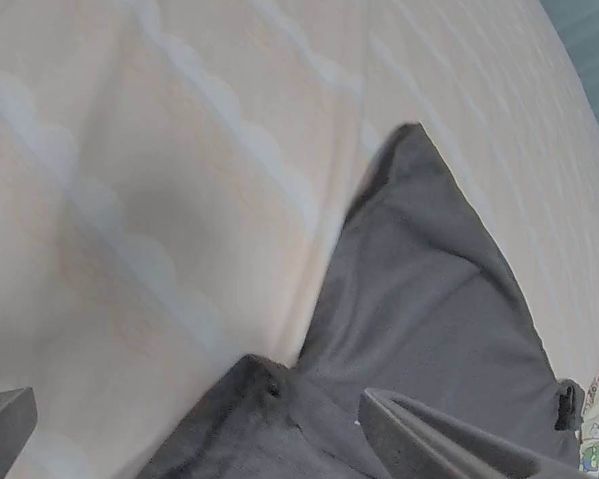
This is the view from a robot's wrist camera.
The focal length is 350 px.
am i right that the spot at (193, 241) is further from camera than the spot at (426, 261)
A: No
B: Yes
A
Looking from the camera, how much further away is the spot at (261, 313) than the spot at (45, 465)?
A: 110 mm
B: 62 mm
B
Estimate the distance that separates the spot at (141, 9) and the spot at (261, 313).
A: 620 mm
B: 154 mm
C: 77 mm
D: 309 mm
B
